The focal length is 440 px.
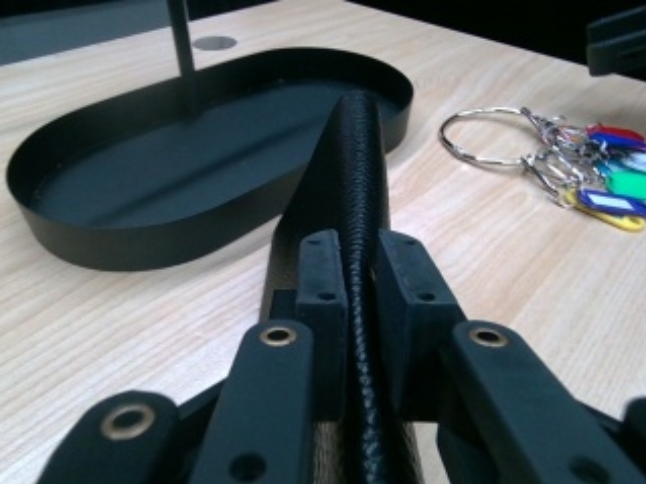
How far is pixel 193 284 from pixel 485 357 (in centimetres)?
18.3

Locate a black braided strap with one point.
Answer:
[357, 173]

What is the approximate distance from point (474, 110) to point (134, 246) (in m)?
0.309

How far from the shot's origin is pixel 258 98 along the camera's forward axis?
391mm

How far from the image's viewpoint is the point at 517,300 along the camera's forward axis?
0.749 feet

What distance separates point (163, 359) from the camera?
192mm

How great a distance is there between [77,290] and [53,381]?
52 millimetres

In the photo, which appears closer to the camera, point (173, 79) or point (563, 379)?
point (563, 379)

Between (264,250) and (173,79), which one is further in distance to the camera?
(173,79)

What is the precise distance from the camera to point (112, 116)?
312 mm

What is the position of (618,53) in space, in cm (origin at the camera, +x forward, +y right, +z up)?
(31.2, 20.8, 13.3)

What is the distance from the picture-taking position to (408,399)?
3.21 inches

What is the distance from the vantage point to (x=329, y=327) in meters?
0.079

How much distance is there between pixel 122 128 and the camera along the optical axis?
32.2cm

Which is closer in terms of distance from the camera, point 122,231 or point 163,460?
point 163,460

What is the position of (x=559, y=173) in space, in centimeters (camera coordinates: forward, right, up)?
(31.2, 16.7, 4.9)

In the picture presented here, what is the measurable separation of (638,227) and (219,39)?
46.1 centimetres

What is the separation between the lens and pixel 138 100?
32.1 cm
